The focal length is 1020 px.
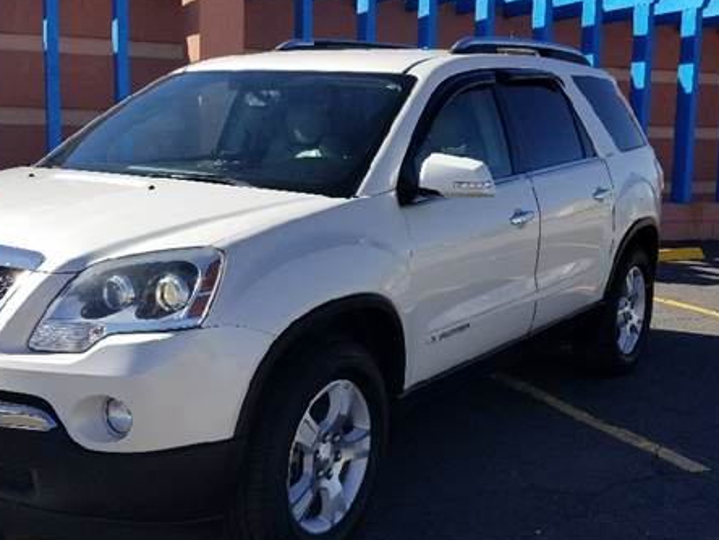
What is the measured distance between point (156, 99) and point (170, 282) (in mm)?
2027

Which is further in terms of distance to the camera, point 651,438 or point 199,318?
point 651,438

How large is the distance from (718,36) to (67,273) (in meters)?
15.9

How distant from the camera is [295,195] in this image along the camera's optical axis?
3.66 metres

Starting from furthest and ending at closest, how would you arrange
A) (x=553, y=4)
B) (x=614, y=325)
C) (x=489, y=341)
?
(x=553, y=4) → (x=614, y=325) → (x=489, y=341)

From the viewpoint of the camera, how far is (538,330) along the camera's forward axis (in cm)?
504

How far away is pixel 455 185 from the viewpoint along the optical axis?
3797 millimetres

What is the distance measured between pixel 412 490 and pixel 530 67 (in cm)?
226

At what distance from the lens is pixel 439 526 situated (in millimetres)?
3924

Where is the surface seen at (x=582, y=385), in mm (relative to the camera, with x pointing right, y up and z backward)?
(1306, -675, -6036)

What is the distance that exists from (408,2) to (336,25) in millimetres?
1069

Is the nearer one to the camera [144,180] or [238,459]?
[238,459]

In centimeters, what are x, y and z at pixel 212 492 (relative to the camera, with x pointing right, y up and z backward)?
(-43, -65, -298)

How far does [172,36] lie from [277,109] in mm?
8777

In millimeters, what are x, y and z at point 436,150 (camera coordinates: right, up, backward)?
(315, 492, -4218)

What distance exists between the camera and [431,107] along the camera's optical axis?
423 cm

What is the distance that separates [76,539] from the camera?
9.78 feet

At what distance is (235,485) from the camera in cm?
306

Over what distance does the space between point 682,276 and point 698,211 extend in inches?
127

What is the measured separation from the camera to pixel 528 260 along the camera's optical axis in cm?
471

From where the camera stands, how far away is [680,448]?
4976 mm

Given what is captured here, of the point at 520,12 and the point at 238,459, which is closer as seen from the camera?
the point at 238,459

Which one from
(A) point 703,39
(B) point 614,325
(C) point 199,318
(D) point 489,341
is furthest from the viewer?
(A) point 703,39
